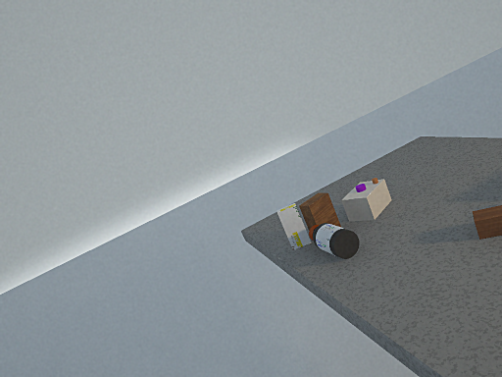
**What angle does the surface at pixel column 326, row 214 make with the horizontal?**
90°

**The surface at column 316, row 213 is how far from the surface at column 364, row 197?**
3.6 in

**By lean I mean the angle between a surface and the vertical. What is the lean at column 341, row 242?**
1°

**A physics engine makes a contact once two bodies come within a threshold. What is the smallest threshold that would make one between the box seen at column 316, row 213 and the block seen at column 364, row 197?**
0.9 in

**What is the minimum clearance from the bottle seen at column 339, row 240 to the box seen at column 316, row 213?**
0.2 in

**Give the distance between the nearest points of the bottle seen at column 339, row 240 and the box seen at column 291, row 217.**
0.9 in

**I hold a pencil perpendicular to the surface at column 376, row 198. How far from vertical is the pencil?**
90°

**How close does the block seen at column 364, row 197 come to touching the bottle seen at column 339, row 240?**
2.8 in

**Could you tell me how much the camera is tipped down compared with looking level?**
14°

